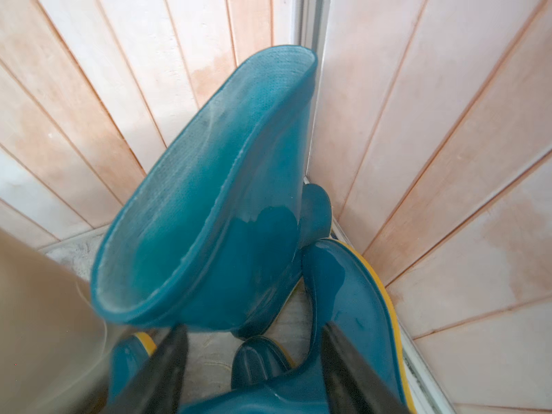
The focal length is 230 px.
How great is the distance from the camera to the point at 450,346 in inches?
11.13

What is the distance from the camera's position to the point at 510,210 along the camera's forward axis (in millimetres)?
186

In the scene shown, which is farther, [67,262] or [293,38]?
[67,262]

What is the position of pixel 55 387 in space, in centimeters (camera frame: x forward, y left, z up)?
(18.9, 19.5, -14.9)

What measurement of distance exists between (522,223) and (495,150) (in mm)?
52

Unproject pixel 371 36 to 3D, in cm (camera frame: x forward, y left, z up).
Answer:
(24.5, -9.7, 16.4)

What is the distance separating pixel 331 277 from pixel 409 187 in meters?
0.125

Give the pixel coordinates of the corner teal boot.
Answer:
(188, 201)

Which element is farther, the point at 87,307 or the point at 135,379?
the point at 87,307

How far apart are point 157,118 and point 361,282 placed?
332 millimetres

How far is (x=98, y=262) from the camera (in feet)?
0.253

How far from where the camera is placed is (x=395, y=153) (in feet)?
0.879

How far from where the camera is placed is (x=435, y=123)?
0.712 ft

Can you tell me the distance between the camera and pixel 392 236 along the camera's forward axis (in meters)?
0.317

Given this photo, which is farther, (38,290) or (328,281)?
(328,281)

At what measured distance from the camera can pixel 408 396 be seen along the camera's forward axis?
0.208 meters

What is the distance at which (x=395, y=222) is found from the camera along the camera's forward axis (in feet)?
0.996

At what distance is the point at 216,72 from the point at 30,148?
0.899 ft
